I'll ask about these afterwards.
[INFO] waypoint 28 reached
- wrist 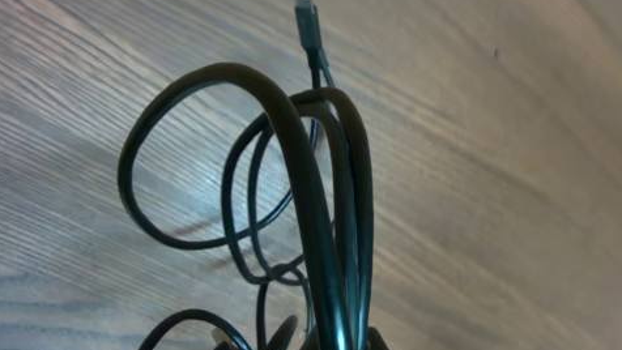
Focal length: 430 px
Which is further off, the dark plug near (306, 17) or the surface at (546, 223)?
surface at (546, 223)
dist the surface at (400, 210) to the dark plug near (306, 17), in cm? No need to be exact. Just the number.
19
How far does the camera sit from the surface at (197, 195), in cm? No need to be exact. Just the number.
33
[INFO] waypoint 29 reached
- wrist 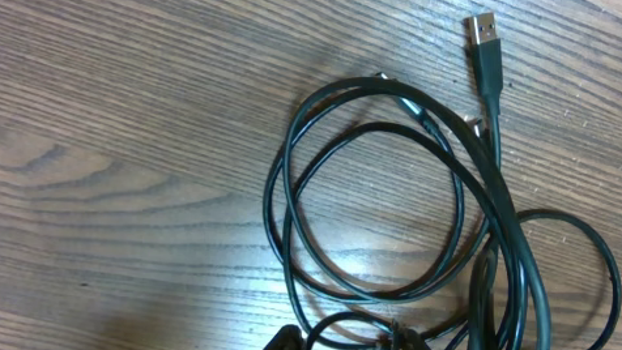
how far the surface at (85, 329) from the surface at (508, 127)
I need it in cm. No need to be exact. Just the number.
29
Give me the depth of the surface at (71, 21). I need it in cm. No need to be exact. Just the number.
22
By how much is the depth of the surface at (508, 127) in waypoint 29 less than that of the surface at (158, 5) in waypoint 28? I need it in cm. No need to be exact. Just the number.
10
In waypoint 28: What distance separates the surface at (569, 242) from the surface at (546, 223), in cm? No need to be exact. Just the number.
5
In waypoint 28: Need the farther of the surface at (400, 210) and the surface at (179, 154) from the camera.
surface at (400, 210)
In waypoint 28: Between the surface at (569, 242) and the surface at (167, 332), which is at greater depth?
surface at (569, 242)
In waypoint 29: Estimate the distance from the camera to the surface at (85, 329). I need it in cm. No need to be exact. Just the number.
28
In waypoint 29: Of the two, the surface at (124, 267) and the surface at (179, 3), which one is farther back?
surface at (124, 267)
